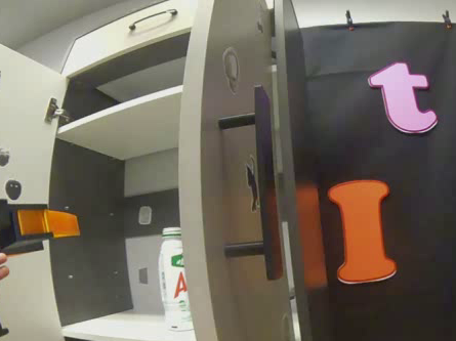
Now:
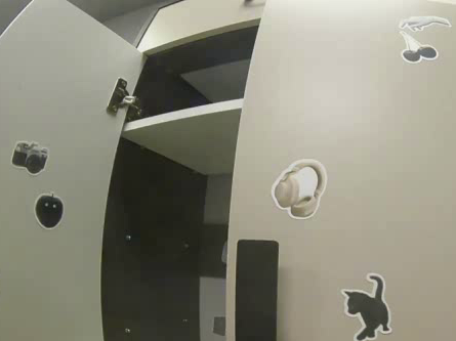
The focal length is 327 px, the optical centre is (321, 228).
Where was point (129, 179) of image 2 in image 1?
[64, 169]
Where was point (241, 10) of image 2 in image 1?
[128, 38]
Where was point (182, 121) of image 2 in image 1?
[93, 122]
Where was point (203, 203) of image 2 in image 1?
[122, 181]
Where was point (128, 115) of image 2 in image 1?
[59, 122]
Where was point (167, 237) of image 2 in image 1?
[96, 209]
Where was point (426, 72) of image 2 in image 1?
hidden
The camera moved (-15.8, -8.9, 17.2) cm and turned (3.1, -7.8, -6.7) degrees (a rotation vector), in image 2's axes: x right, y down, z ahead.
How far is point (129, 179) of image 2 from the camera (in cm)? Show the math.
Same point in image 1: (64, 169)
Lens distortion: too large to triangulate
Estimated depth ≈ 43.8 cm
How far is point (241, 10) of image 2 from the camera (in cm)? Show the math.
Same point in image 1: (128, 38)
Lens distortion: too large to triangulate
Estimated depth ≈ 37.2 cm
